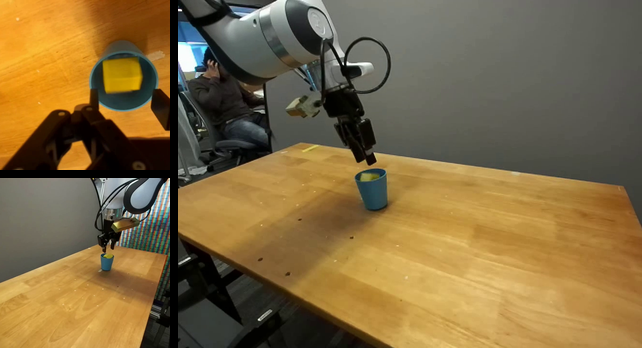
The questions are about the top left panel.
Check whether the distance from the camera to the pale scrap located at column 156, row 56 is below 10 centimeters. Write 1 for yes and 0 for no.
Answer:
0
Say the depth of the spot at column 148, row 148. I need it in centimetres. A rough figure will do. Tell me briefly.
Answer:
Maybe 9 centimeters.
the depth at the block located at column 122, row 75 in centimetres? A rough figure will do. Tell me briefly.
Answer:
The camera is 20 centimeters from the block located at column 122, row 75.
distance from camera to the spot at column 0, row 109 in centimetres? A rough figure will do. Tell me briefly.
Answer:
I'd say 41 centimeters.
